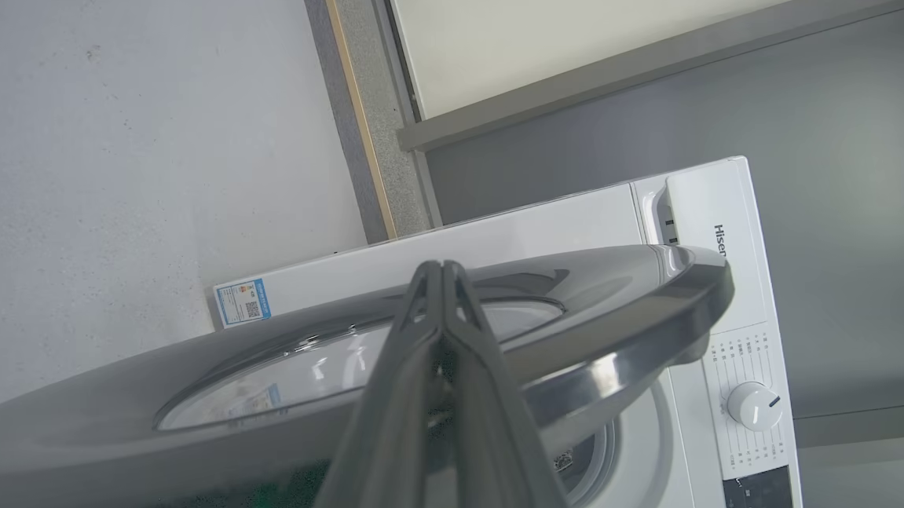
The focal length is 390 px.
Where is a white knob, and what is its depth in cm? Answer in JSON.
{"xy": [755, 402], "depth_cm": 46.8}
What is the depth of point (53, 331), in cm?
51.7
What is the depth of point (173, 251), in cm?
63.9
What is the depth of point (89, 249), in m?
0.587
